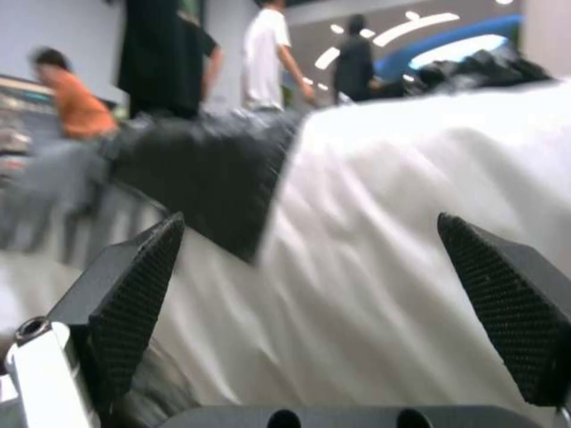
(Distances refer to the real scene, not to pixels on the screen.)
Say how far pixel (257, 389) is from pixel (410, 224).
21.8 centimetres
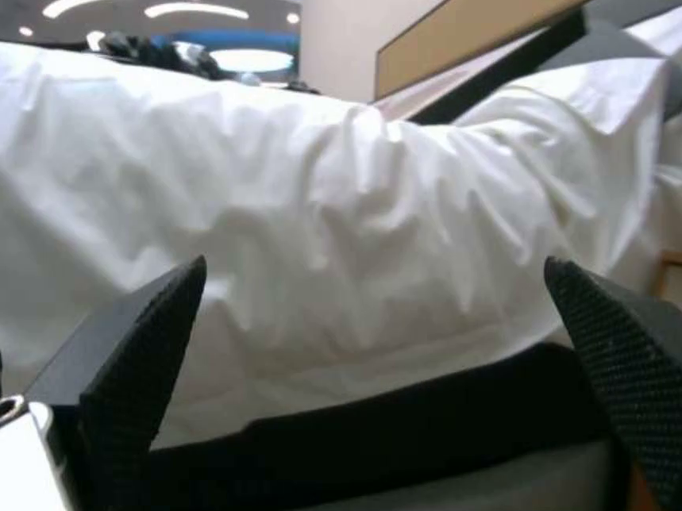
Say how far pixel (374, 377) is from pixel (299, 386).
8.5 centimetres
